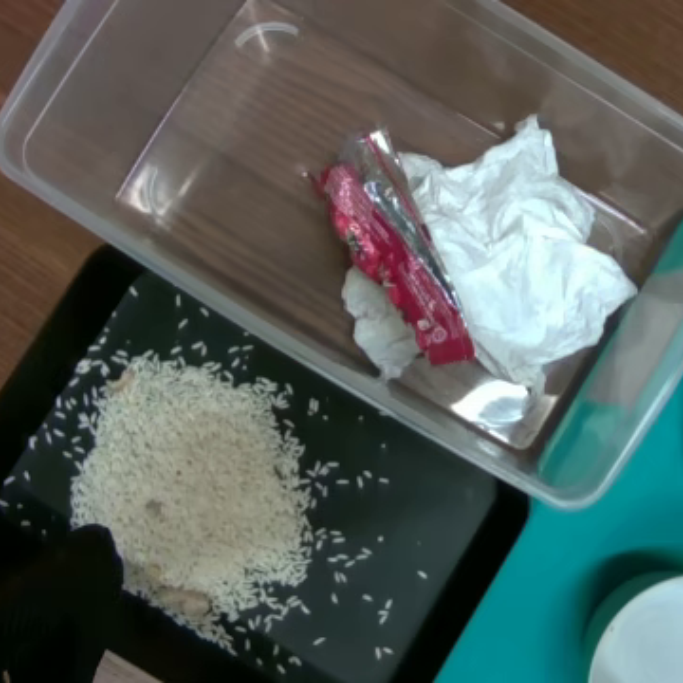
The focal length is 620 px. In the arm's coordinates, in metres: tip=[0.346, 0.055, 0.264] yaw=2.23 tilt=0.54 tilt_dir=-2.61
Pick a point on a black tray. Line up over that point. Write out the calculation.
Black tray: pixel (19, 477)
Going straight down, the gripper lands at: (381, 436)
Gap right in the picture ≈ -0.206 m
Gap up in the picture ≈ -0.024 m
Picture right, in the arm's axes = (cos(yaw), sin(yaw)) = (cos(2.23), sin(2.23)) = (-0.612, 0.790)
Picture up, in the arm's axes = (-sin(yaw), cos(yaw)) = (-0.790, -0.612)
Move = gap right × picture right + gap up × picture up = -0.206 × (-0.612, 0.790) + (-0.024) × (-0.790, -0.612) = (0.145, -0.148) m
Goal = tip + move = (0.346, 0.055) + (0.145, -0.148) = (0.491, -0.093) m
Distance to move = √(0.145² + (-0.148)²) = 0.207 m
Lined up to begin with (within 0.02 m)? 0.207 ≥ 0.02, so no
